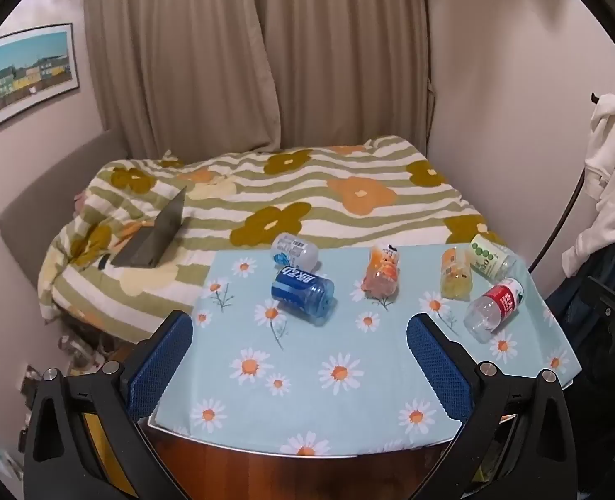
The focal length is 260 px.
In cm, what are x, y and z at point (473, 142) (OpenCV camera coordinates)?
(81.5, -51.3, 96.8)

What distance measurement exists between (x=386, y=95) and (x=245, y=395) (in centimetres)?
173.2

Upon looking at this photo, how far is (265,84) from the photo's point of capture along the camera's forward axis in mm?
1174

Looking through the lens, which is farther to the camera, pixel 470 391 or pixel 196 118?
pixel 196 118

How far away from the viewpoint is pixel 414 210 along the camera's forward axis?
921 mm

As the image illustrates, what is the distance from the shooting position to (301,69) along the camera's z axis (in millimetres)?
1241

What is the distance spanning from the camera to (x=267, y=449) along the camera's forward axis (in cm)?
25.3

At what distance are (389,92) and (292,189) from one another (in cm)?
102.5

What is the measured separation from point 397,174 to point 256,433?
1.189 m

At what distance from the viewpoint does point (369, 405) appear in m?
0.296

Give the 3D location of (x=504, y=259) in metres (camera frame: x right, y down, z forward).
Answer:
(0.385, 0.022, 0.391)

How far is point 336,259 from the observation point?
515mm

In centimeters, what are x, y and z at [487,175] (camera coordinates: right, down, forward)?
(82.5, -32.8, 92.0)

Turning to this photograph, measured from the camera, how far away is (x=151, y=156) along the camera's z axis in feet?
4.810

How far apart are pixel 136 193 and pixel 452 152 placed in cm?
166.8

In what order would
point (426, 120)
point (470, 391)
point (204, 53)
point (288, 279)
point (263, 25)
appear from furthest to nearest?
point (426, 120), point (204, 53), point (263, 25), point (288, 279), point (470, 391)

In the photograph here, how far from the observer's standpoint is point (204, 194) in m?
1.089

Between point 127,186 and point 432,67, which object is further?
point 432,67

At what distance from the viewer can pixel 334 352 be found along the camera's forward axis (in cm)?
36.5

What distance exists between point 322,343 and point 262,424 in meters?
0.156

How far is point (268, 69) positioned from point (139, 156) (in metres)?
1.088

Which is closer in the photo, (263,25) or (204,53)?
(263,25)

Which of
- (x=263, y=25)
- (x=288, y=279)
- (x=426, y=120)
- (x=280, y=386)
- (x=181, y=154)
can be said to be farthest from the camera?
(x=181, y=154)
